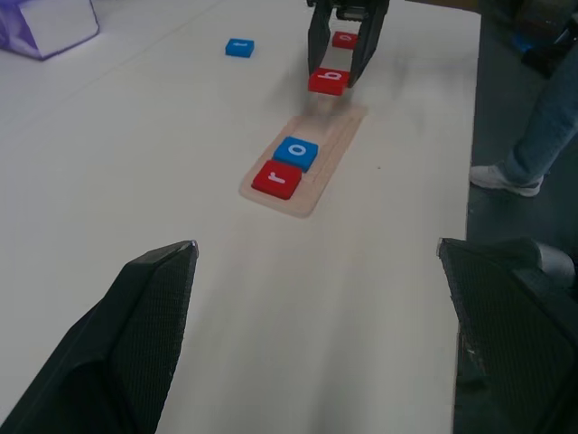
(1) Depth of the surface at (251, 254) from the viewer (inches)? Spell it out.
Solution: Ten inches.
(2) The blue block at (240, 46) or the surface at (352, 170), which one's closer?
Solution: The surface at (352, 170).
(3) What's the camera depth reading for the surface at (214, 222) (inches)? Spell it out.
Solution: Ten inches.
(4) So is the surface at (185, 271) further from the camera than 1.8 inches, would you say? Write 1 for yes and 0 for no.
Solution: 1
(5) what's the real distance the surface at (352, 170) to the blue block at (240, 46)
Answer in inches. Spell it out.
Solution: Ten inches.
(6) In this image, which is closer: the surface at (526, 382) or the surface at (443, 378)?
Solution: The surface at (526, 382).
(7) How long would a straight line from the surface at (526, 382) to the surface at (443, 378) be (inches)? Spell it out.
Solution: Six inches.
